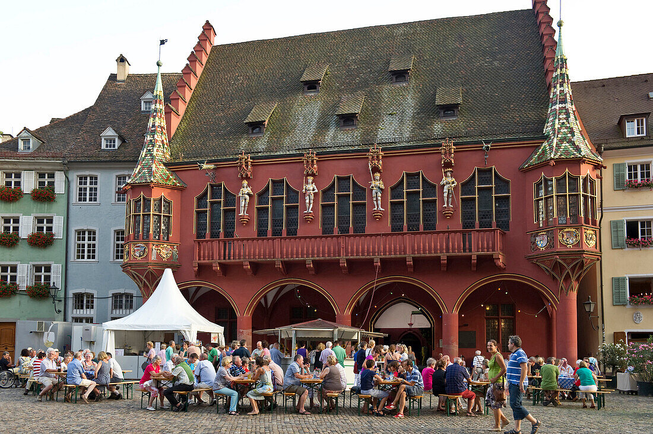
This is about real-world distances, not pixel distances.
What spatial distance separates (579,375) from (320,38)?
73.9ft

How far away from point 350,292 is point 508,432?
15898 mm

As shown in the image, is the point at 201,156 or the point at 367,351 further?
the point at 201,156

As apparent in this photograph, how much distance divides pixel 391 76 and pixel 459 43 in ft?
11.5

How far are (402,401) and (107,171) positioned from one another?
2351 cm

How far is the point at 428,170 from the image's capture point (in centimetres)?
2984

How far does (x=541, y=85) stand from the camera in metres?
30.9

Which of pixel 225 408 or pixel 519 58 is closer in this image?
pixel 225 408

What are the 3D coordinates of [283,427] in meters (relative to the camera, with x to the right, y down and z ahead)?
(-0.83, 4.08, 15.50)

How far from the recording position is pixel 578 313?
32.0 meters

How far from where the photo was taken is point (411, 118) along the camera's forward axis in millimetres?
31266

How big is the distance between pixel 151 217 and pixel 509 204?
44.7 ft

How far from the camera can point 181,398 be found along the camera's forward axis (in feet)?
60.6

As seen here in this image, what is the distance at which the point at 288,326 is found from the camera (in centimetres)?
2422

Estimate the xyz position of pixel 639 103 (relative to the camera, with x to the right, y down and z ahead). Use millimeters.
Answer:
(13391, -4871, 34281)

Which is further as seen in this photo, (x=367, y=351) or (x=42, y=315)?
(x=42, y=315)

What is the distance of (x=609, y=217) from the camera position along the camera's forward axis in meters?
31.5

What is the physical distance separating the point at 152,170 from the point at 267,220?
499 centimetres

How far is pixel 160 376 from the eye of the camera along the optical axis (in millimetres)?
18625

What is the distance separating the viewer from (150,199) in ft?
103

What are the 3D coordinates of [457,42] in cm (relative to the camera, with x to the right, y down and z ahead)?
(570, -755, 3466)

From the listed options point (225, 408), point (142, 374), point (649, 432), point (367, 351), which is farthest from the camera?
point (142, 374)

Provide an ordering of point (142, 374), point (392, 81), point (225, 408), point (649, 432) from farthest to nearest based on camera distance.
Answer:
1. point (392, 81)
2. point (142, 374)
3. point (225, 408)
4. point (649, 432)
